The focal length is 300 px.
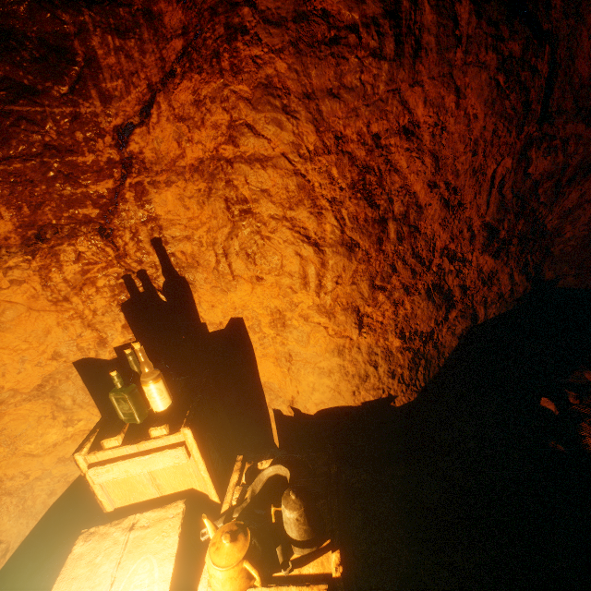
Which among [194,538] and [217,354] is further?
[217,354]

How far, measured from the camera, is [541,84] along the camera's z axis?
216 cm

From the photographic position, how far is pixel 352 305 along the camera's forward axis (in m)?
2.25

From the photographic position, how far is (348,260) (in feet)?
7.10

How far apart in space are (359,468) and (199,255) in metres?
1.99

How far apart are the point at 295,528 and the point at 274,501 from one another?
264 mm

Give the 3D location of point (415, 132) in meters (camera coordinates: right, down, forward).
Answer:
(0.82, -1.12, 2.04)

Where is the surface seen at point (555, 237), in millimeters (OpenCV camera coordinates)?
(2584, -574, 2938)

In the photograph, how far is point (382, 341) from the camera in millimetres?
2318

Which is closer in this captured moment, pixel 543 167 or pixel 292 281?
pixel 292 281

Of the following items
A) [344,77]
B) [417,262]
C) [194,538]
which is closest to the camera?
[194,538]

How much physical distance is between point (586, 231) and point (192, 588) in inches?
165

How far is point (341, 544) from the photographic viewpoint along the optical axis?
4.50 ft

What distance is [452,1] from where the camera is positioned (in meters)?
1.78

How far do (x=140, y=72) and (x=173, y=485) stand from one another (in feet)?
8.30

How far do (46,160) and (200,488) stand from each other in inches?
90.4

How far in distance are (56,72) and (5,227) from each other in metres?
1.03

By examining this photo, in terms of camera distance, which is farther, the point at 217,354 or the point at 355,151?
the point at 217,354

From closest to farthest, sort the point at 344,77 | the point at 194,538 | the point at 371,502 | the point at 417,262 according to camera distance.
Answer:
the point at 194,538 → the point at 344,77 → the point at 371,502 → the point at 417,262

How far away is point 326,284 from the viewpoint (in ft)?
7.01

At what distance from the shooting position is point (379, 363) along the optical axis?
2283 mm

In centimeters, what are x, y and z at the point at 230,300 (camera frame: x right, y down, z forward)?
(-52, 4, 235)

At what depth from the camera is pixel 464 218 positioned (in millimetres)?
2471
